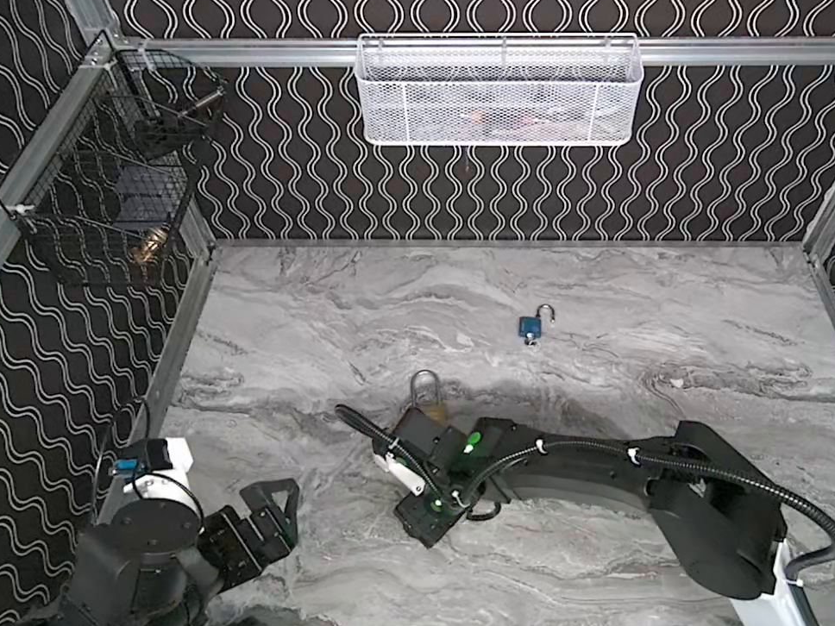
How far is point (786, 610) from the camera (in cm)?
57.3
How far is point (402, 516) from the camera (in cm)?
78.1
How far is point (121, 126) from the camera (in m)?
1.005
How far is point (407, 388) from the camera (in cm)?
102.8
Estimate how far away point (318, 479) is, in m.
0.933
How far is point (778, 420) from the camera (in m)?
0.994
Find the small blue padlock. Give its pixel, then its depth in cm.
(529, 326), 109.0 cm
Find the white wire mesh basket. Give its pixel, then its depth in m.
(452, 94), 0.616 m
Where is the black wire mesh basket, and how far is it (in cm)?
(107, 203), 95.6 cm
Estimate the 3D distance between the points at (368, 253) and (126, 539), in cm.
83.7
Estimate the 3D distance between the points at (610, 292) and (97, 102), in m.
0.844
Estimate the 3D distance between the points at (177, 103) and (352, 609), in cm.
81.5
